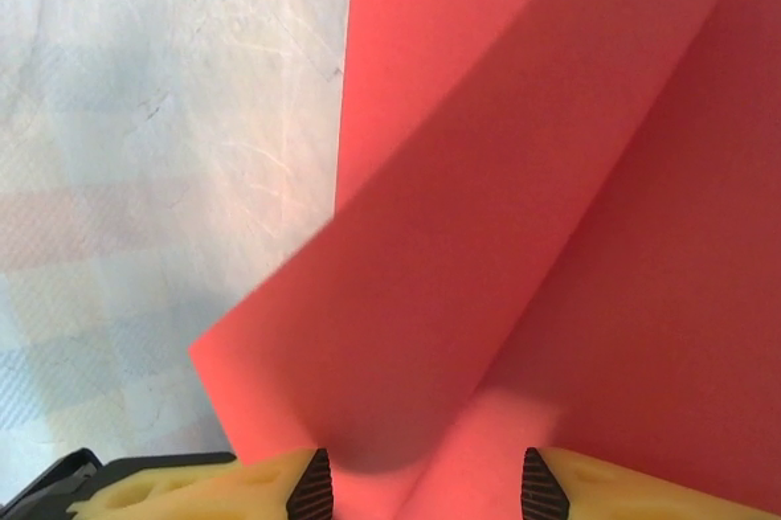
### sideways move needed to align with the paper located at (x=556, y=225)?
2.0 centimeters right, more or less.

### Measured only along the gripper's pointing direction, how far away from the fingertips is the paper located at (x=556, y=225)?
Roughly 0.9 centimeters ahead of the tips.

